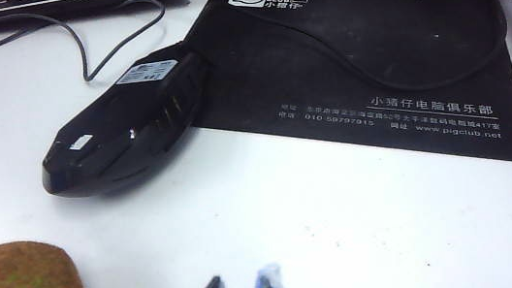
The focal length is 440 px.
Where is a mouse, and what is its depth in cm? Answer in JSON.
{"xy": [118, 138], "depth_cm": 22.0}
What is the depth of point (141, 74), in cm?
26.8
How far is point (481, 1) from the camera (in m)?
0.388
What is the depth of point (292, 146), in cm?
27.4
